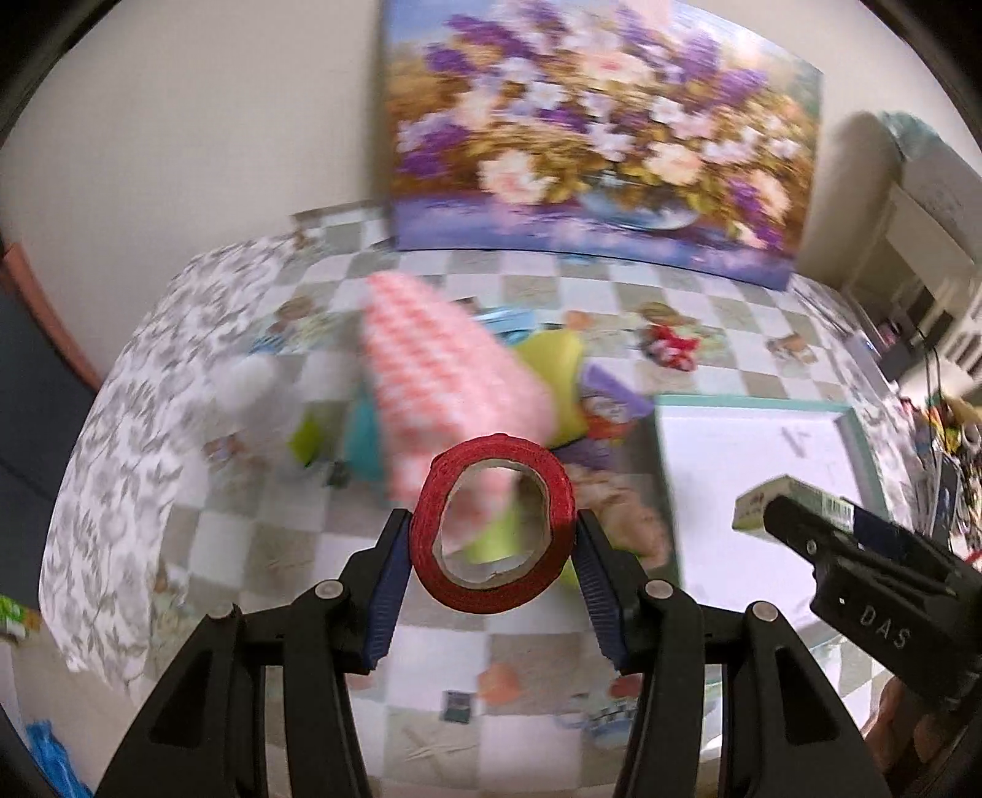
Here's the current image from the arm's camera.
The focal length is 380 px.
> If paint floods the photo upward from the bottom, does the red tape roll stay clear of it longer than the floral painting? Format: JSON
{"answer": "no"}
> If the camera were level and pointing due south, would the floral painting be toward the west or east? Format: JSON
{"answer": "west"}
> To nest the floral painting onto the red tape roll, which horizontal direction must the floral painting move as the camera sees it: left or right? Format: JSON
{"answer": "left"}
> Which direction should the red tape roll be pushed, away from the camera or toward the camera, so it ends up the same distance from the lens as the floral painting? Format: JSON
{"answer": "away from the camera"}
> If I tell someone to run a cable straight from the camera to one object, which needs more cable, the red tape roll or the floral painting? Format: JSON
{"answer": "the floral painting"}
